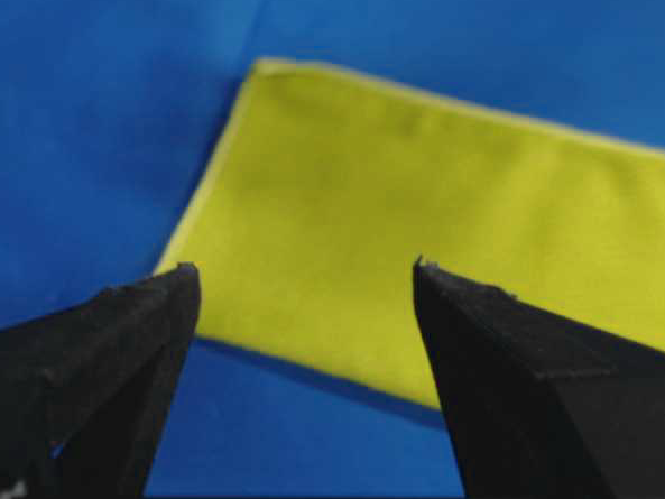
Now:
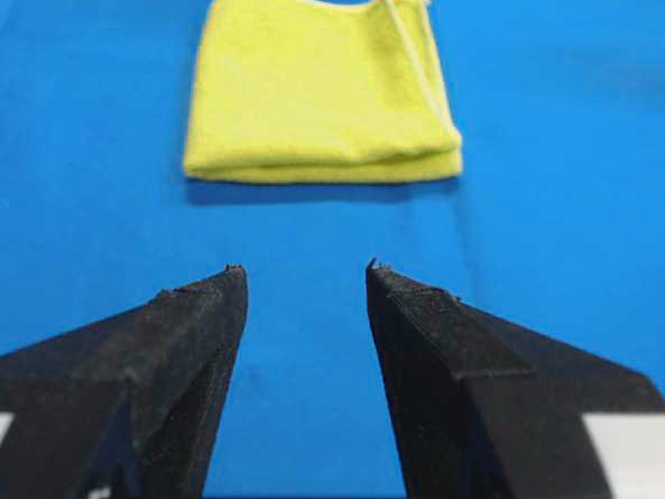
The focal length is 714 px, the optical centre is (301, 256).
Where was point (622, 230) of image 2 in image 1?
out of view
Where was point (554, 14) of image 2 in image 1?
out of view
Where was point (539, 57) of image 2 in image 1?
out of view
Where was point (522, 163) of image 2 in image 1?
out of view
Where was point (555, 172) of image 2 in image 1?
out of view
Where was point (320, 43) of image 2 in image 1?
out of view
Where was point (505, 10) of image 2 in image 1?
out of view
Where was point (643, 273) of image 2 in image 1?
out of view
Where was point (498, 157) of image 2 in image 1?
out of view
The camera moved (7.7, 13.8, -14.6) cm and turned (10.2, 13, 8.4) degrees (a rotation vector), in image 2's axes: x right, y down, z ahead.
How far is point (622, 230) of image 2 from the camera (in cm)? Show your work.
Match in image 1: out of view, so can't triangulate
Depth ≈ 36.3 cm
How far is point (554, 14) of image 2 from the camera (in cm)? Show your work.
Match in image 1: out of view, so can't triangulate
Depth ≈ 48.4 cm
